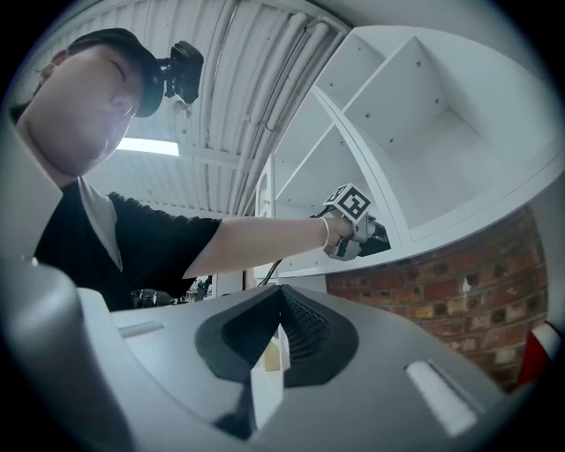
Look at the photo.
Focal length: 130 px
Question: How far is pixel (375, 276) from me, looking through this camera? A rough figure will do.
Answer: About 16 inches.

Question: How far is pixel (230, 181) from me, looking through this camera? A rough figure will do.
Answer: About 92 inches.

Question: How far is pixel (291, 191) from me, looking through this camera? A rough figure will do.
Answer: About 21 inches.

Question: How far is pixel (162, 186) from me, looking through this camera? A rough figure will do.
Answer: About 87 inches.

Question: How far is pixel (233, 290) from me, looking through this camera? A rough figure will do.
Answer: About 92 inches.

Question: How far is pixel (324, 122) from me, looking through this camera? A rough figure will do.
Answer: About 21 inches.

